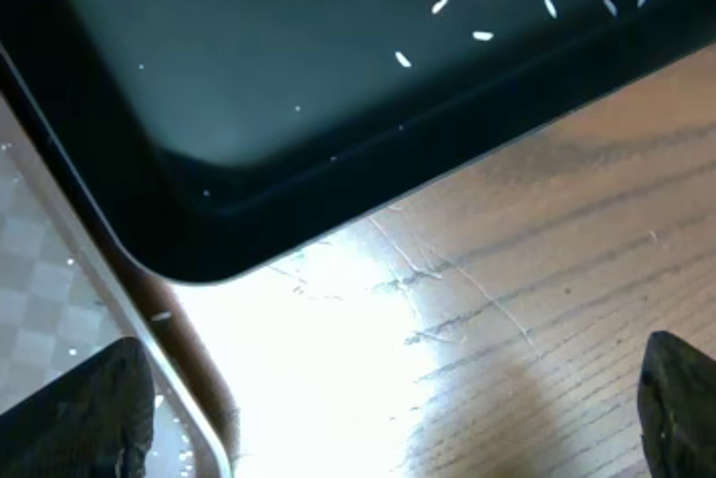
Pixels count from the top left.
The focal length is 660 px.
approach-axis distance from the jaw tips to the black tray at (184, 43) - 13.4 cm
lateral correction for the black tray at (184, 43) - left
